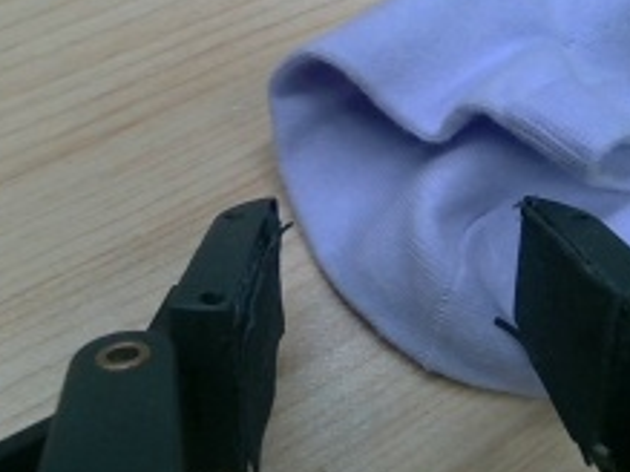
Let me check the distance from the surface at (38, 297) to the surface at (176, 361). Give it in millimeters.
63 mm
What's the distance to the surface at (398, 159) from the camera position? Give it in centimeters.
11.5 cm
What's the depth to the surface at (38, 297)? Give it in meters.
0.121 m
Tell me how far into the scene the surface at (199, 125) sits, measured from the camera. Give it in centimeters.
13.8 cm
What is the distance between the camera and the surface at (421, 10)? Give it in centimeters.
12.1 cm
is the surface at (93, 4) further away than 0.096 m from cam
yes
